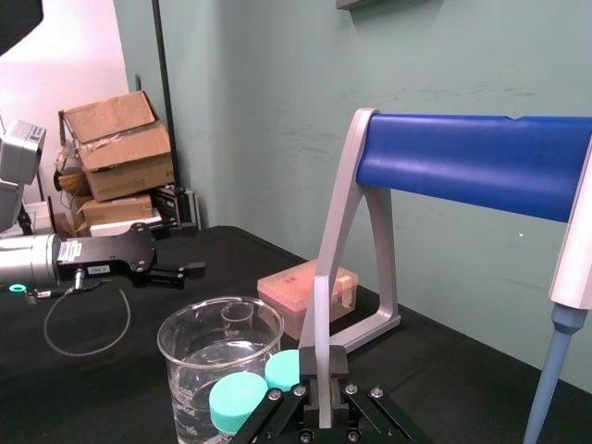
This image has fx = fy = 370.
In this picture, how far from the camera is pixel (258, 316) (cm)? 31.6 centimeters.
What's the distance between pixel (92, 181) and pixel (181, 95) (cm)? 56.1 centimeters.
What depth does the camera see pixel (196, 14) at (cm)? 137.1 centimeters.
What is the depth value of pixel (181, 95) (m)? 1.650 meters.
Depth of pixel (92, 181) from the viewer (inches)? 64.6 inches.
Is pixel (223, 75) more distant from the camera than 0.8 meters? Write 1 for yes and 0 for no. 1
